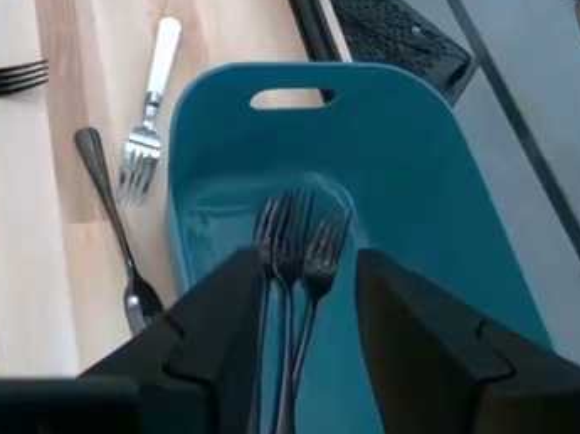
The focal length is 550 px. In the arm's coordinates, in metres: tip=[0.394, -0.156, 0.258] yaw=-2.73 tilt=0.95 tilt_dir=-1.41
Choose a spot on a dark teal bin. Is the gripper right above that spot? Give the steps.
Dark teal bin: at (451, 211)
Spot straight below the gripper: (135, 429)
Error right in the image ≈ 0.172 m
Error up in the image ≈ 0.125 m
Image right, in the arm's axes = (cos(yaw), sin(yaw)) = (cos(-2.73), sin(-2.73)) = (-0.916, -0.400)
Image up, in the arm's axes = (-sin(yaw), cos(yaw)) = (0.400, -0.916)
Move = error right × image right + error up × image up = 0.172 × (-0.916, -0.400) + 0.125 × (0.400, -0.916) = (-0.108, -0.183) m
Goal = tip + move = (0.394, -0.156) + (-0.108, -0.183) = (0.286, -0.339) m
Distance to move = √((-0.108)² + (-0.183)²) = 0.212 m
Lined up (within 0.02 m)? 0.212 ≥ 0.02, so no
